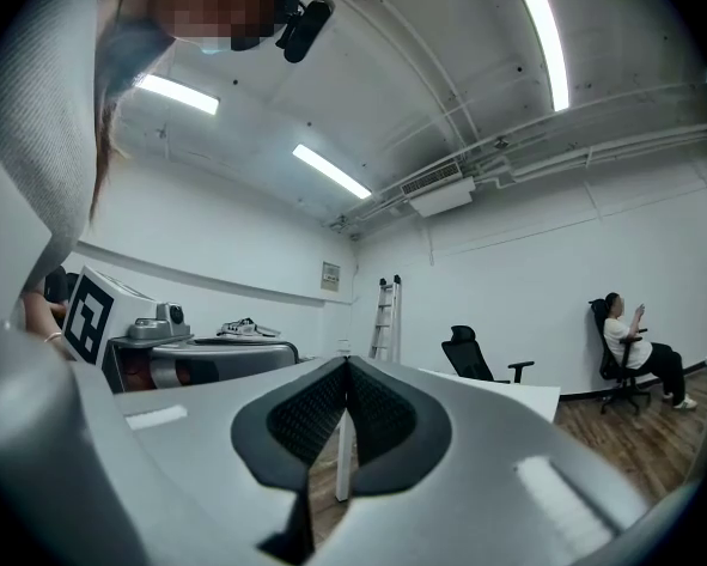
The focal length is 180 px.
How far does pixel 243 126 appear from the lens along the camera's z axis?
62.61 inches

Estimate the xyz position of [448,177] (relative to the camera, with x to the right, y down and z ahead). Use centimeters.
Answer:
(119.3, -129.9, 189.7)

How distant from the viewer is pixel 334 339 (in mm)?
3322

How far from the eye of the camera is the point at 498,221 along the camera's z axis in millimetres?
2025

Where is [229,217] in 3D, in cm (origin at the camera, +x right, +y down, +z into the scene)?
(-181.4, -93.2, 221.3)

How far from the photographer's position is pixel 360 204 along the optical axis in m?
2.62

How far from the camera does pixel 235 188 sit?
2274 mm

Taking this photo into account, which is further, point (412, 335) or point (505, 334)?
point (412, 335)

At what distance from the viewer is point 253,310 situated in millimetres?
2402

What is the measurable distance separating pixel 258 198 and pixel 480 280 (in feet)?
11.58

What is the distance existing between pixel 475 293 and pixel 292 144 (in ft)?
10.44

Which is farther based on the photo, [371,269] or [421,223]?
[371,269]

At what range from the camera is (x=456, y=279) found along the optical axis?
2.37 m

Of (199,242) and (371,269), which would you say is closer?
(199,242)

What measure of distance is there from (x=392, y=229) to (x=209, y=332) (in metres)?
3.40

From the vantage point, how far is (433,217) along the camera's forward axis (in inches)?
108.95

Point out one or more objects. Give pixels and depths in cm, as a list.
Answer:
- ladder [383, 316]: 302.9 cm

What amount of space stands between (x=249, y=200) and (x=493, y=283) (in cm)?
370.8
